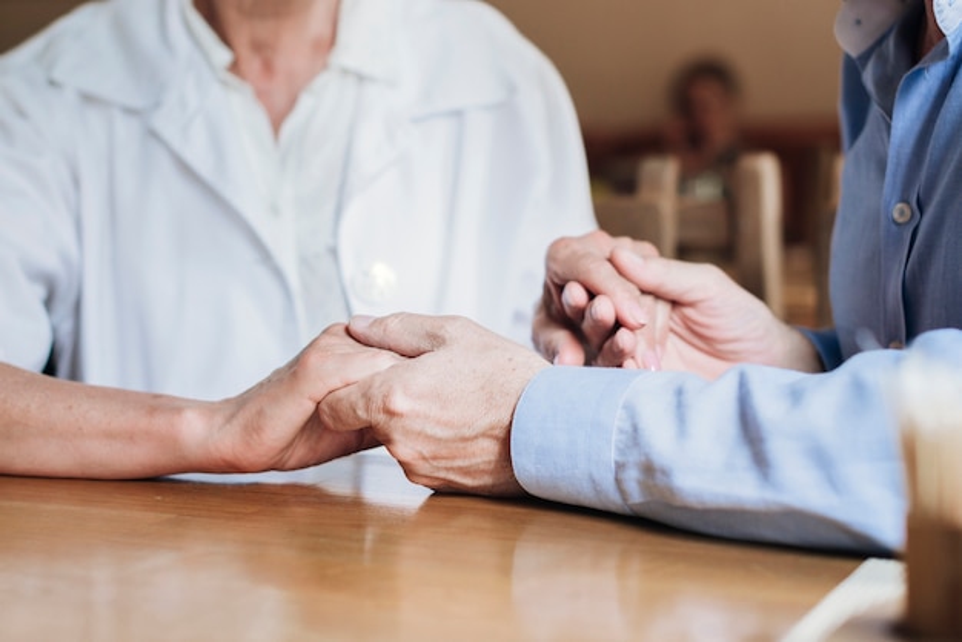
The Euclidean distance from the blue shirt cuff at [570, 436] to point [776, 397] measures 0.15 meters.
In camera coordinates, the blue shirt cuff at [570, 436] has a depth of 1.30 meters.
Looking through the camera, point [572, 483] is about 1.30 meters away.
Measured from the camera, point [776, 397] is 1.24 meters away.
The camera is separated from point [879, 458] by 1.19 meters.
The depth of point [541, 430] is 1.31 meters.
